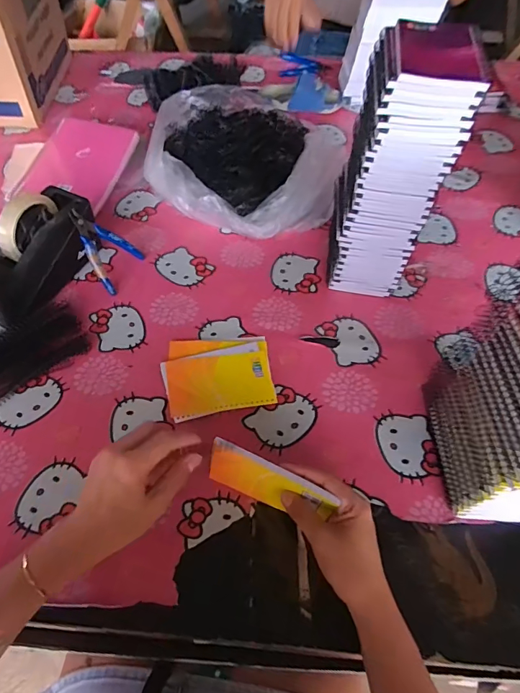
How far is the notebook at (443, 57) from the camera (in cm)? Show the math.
Edges: (398, 49), (485, 55)
Physical size ≈ 8.8 cm
Apparent size = √((485 - 398)² + (55 - 49)²) = 87 px
Focal length ≈ 430 px
Depth = focal length · physical size / apparent size = 430 · 8.8 / 87 = 43.5 cm
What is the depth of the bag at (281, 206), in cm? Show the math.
Edges: (150, 137), (334, 188)
Physical size ≈ 33.1 cm
Apparent size = √((334 - 150)² + (188 - 137)²) = 191 px
Depth = focal length · physical size / apparent size = 430 · 33.1 / 191 = 74.5 cm
